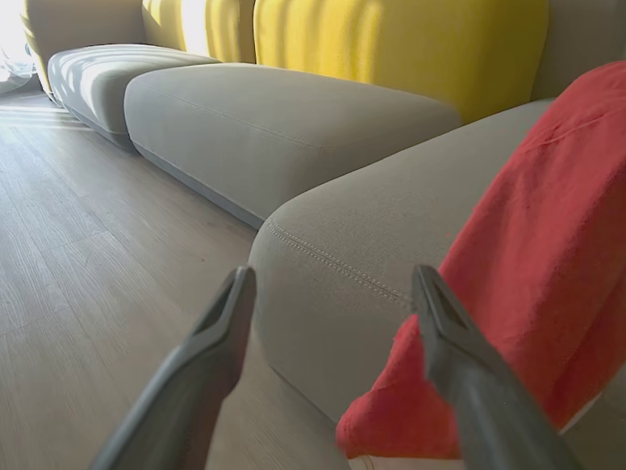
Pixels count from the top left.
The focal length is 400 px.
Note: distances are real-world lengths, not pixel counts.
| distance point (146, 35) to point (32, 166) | 4.2 feet. |
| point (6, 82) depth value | 10.1 feet. |
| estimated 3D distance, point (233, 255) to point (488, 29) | 3.0 feet. |
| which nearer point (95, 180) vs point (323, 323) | Point (323, 323). |
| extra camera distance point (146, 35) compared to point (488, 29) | 5.1 feet. |
